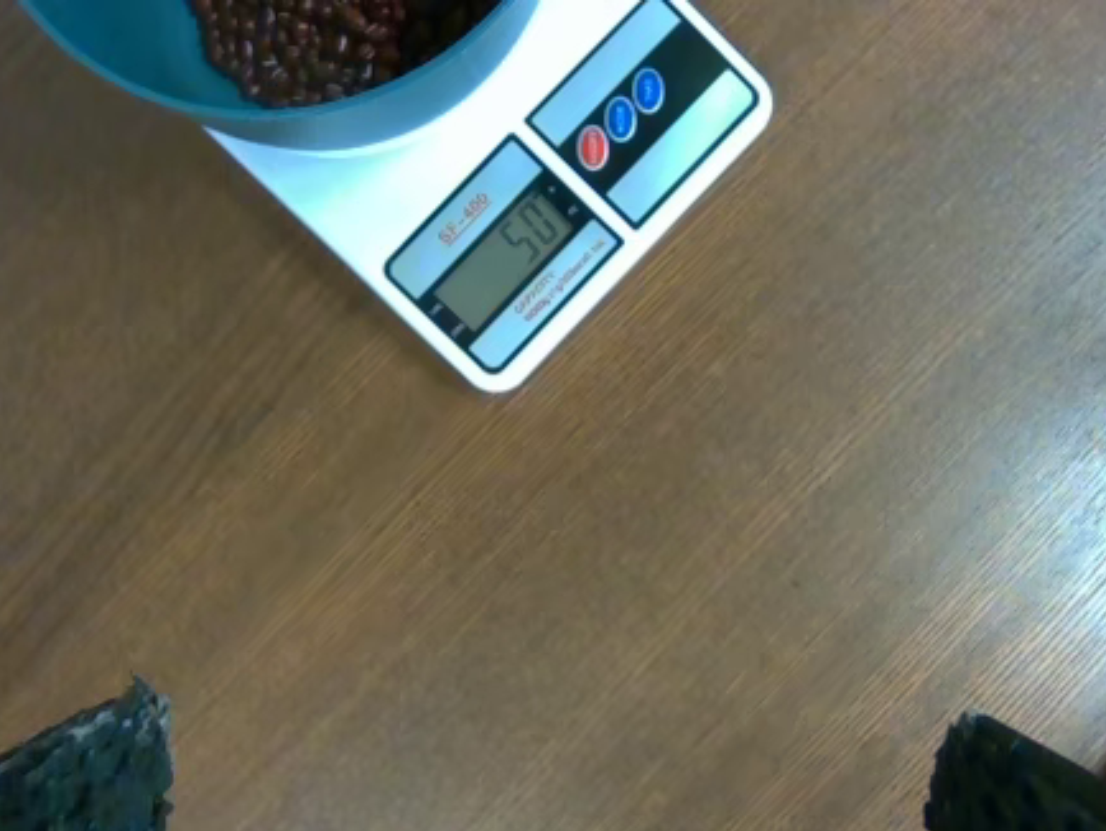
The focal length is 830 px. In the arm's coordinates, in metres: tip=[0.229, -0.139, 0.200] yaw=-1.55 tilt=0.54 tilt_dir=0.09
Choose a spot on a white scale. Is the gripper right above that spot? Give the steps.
White scale: pixel (493, 217)
Spot straight below the gripper: (587, 601)
Error right in the image: about -0.034 m
Error up in the image: about 0.137 m
Image right, in the arm's axes = (cos(yaw), sin(yaw)) = (cos(-1.55), sin(-1.55)) = (0.021, -1.000)
Image up, in the arm's axes = (-sin(yaw), cos(yaw)) = (1.000, 0.021)
Move = error right * image right + error up * image up = -0.034 * (0.021, -1.000) + 0.137 * (1.000, 0.021) = (0.136, 0.037) m
Target = tip + move = (0.229, -0.139) + (0.136, 0.037) = (0.365, -0.102) m
Distance to move = sqrt(0.136^2 + 0.037^2) = 0.141 m
Lined up (within 0.02 m)? 0.141 >= 0.02, so no
